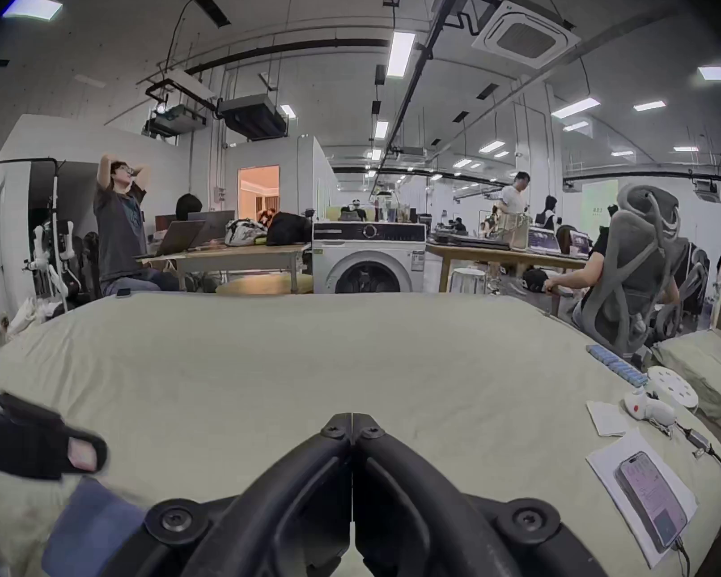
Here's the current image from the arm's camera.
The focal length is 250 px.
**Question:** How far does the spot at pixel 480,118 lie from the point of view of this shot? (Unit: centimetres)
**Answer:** About 573.3 cm

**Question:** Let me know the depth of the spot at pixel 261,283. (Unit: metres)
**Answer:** About 1.752 m

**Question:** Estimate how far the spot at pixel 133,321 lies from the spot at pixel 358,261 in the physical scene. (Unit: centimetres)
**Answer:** About 103.4 cm

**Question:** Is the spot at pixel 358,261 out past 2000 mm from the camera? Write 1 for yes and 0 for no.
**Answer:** 0

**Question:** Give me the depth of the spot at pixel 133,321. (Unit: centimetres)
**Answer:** About 60.9 cm

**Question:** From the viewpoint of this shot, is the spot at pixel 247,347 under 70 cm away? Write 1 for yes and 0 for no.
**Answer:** 1

